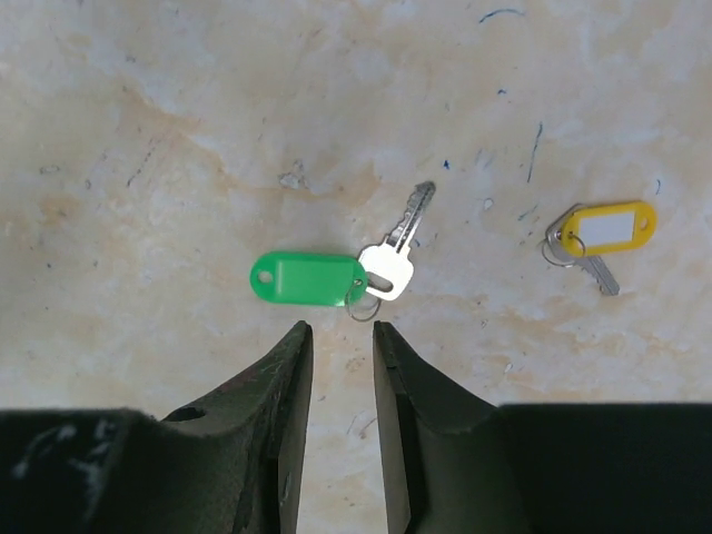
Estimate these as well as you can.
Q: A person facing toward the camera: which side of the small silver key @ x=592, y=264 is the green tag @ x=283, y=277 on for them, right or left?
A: Right
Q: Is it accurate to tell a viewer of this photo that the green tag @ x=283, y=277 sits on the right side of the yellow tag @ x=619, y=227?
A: No
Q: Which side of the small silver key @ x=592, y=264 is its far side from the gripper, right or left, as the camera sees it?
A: Right
